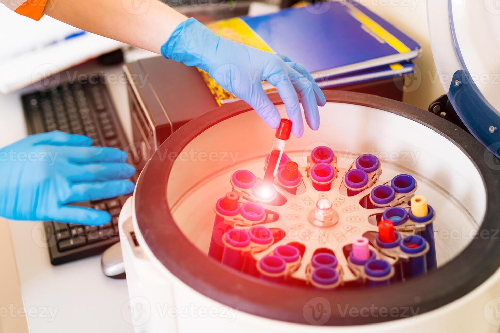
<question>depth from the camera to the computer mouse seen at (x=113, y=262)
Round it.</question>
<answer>around 125 cm</answer>
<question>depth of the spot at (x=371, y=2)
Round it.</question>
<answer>around 161 cm</answer>
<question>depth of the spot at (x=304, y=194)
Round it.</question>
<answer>around 115 cm</answer>
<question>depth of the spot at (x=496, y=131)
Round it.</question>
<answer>around 106 cm</answer>
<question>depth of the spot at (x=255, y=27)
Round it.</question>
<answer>around 149 cm</answer>
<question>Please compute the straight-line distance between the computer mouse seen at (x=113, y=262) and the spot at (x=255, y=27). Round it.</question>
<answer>around 59 cm</answer>
